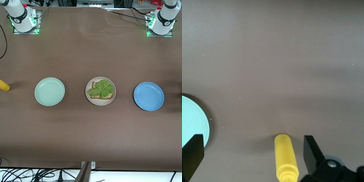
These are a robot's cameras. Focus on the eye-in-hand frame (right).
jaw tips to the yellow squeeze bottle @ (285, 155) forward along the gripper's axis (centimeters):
21.6
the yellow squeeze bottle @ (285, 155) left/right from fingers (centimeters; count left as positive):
-5.6
